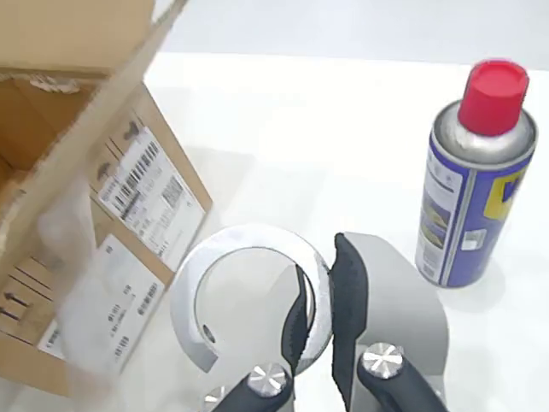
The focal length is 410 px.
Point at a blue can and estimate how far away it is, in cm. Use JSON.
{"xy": [481, 138], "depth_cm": 23.4}
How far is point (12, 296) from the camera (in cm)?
24.2
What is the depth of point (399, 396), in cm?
8.0
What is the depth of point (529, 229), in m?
0.39
